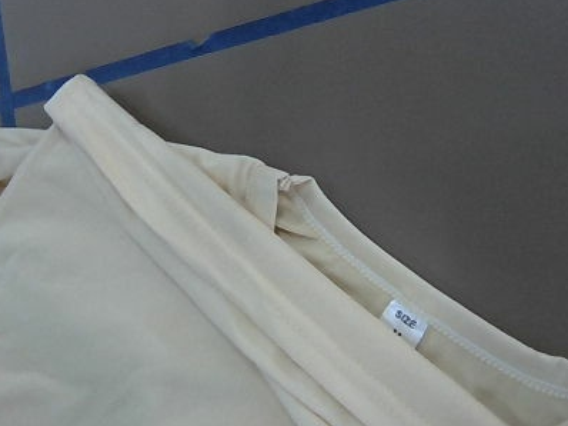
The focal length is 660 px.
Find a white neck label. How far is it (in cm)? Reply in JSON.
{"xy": [408, 325], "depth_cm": 29.7}
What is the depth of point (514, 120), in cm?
29.2
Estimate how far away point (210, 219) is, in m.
0.318
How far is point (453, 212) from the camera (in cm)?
29.8
